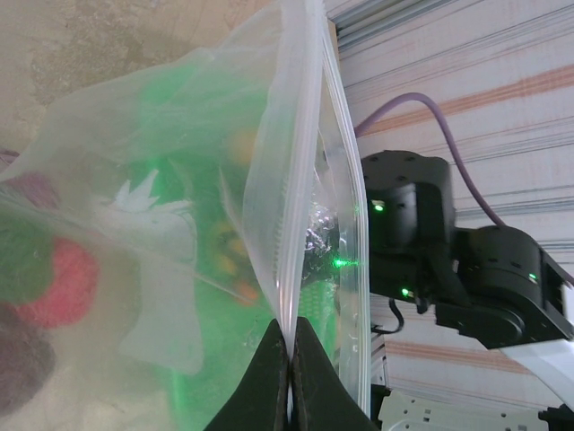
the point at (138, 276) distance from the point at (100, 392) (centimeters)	11.7
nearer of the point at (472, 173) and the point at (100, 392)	point at (100, 392)
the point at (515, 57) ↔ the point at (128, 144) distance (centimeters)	70.7
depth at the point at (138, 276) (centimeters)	35.3
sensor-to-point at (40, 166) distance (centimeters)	31.4
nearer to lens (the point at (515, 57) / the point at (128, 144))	point at (128, 144)
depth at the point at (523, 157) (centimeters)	65.6
